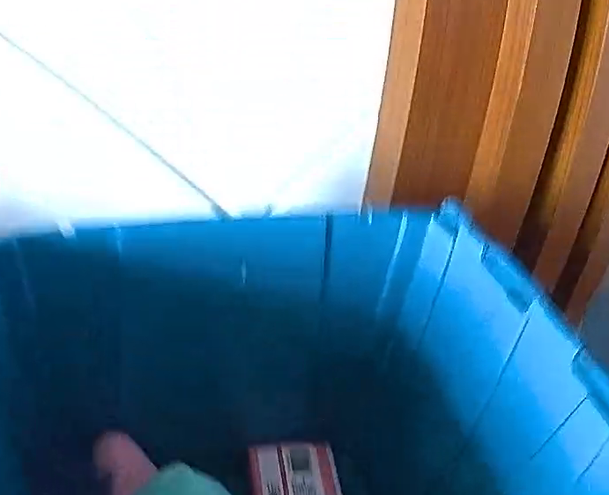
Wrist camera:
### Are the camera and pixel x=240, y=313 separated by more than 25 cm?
yes

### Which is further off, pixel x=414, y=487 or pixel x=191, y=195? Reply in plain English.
Pixel x=191, y=195 sits farther back.

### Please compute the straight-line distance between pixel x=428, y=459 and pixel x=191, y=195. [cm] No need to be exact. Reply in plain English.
I'd say 40 cm.

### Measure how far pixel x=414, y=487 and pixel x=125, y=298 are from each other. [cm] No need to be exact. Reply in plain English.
Just about 28 cm.

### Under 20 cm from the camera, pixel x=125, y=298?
no

